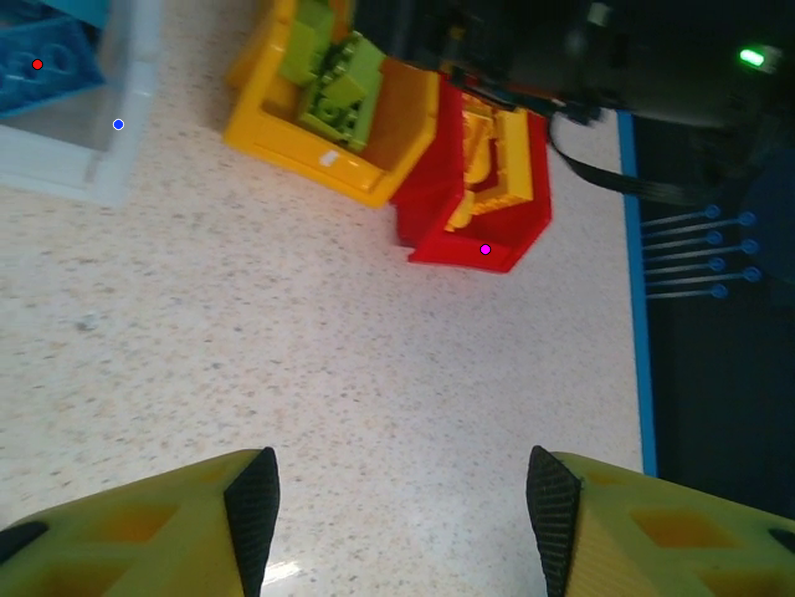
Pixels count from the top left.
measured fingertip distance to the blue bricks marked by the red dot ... 10 inches.
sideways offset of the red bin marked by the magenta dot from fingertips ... 3 inches to the right.
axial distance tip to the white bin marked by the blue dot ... 6 inches.
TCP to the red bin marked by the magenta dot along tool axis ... 12 inches.
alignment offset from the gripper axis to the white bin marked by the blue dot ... 5 inches to the left / 2 inches up.
